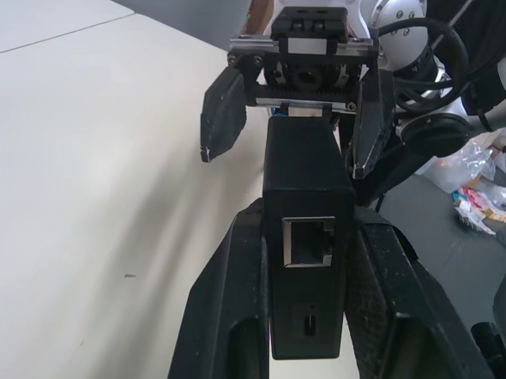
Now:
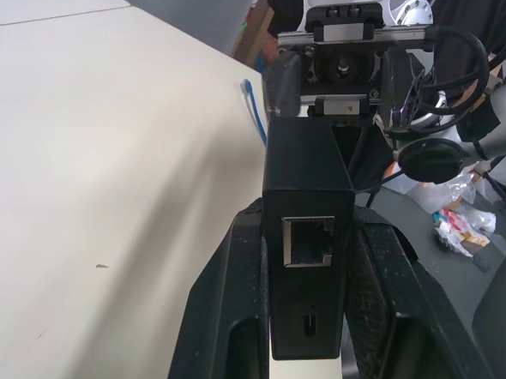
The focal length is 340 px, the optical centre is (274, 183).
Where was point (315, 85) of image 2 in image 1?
moved
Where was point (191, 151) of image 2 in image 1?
hidden
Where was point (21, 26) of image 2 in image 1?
[32, 47]
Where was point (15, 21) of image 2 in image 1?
[26, 43]
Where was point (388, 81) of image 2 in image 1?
moved
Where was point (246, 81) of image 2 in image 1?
hidden
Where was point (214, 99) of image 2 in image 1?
hidden
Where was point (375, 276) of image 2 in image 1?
on the gripper
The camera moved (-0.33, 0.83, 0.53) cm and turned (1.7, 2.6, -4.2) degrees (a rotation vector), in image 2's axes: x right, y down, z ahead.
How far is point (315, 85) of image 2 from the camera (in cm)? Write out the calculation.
Match in image 1: it moved, so can't triangulate
Depth ≈ 17.6 cm
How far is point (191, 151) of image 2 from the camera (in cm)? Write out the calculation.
Match in image 1: hidden, so can't triangulate
Depth ≈ 33.0 cm
